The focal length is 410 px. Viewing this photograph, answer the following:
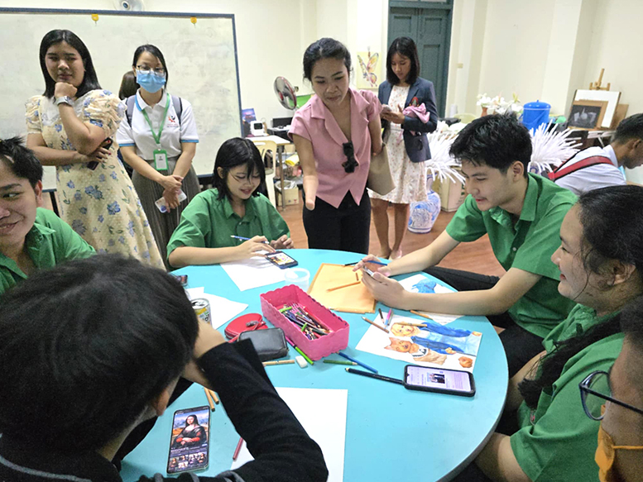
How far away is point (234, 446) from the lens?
77 cm

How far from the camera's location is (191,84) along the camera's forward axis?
3.37 metres

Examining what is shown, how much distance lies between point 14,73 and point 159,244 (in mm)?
1756

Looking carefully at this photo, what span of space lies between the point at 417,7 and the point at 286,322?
585cm

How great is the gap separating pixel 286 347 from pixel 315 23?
20.0ft

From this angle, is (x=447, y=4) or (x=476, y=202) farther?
(x=447, y=4)

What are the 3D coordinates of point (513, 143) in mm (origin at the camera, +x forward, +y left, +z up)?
(1332, -628, 319)

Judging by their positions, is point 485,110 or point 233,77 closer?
point 233,77

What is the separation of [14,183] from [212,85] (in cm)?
255

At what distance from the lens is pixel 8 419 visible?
0.49m

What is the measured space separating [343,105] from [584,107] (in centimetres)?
382

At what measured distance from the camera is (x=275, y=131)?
5233 millimetres

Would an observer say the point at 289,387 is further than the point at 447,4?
No

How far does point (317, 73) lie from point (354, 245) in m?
0.89

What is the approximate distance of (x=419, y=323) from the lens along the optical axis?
3.84ft

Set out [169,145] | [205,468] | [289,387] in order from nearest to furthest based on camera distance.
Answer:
[205,468], [289,387], [169,145]

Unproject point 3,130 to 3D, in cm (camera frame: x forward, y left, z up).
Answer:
(297, 233, 81)

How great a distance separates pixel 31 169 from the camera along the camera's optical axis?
118 centimetres

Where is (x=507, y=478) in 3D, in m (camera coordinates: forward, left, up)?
(0.84, -0.38, -0.49)

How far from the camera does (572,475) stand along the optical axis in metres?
0.73

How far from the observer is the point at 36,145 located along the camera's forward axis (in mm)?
1835

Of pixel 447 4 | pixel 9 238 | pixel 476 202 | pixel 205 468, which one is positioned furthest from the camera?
pixel 447 4

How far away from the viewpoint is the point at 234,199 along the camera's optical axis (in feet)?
6.12
